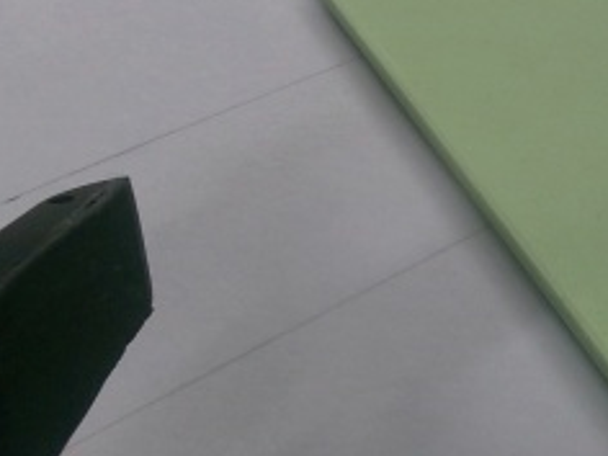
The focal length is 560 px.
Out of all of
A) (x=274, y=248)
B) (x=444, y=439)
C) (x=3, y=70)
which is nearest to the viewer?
(x=444, y=439)

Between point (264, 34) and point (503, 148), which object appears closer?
point (503, 148)

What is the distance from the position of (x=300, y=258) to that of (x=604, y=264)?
0.111 metres

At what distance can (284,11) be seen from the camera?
0.852ft

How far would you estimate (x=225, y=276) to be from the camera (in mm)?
201

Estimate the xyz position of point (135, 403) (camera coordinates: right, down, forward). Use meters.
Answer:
(-0.053, 0.056, 0.183)

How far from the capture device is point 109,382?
18.7 cm

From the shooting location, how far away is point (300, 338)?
7.43 inches

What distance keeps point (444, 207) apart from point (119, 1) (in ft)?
0.572

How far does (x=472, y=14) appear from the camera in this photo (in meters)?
0.245

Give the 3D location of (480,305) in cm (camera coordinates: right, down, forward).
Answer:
(6.2, 2.7, 18.9)

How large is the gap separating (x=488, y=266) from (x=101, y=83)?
17.3 centimetres

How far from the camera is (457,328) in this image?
186 millimetres

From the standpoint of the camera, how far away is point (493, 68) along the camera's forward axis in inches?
9.14

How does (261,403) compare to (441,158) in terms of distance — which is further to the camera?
(441,158)

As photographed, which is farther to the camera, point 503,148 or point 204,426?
point 503,148

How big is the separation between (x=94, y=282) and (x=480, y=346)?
0.457ft

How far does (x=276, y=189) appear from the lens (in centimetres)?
21.7

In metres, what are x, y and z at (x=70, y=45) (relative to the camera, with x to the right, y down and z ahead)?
(-0.098, -0.078, 0.256)

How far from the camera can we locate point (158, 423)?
0.590ft

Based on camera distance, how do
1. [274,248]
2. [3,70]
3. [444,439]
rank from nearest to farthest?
[444,439] → [274,248] → [3,70]

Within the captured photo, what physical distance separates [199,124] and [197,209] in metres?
0.039

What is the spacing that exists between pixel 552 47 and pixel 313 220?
131 millimetres
